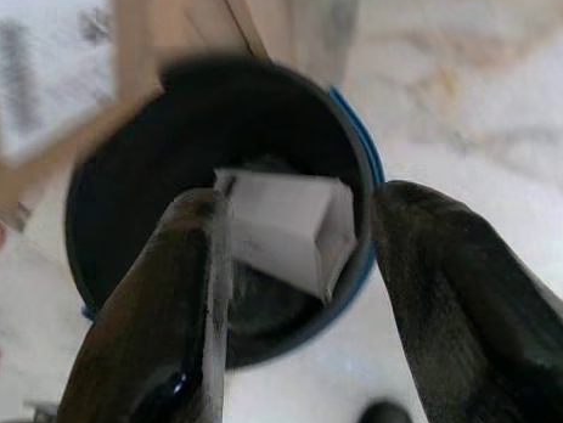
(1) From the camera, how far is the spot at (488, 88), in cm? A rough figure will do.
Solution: 66
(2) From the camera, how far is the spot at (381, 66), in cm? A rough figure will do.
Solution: 69
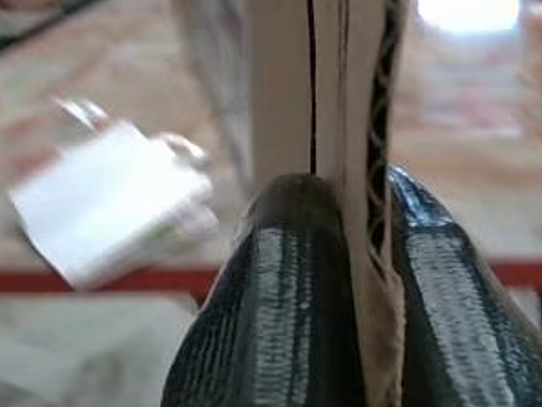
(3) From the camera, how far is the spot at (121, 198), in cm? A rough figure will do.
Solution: 40
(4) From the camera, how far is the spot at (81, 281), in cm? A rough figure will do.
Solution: 36
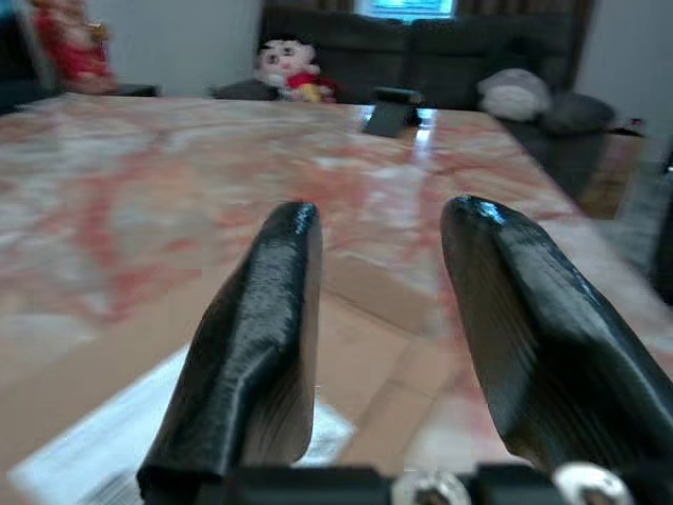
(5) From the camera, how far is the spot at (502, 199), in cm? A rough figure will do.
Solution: 45
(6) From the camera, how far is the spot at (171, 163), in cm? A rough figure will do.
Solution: 52
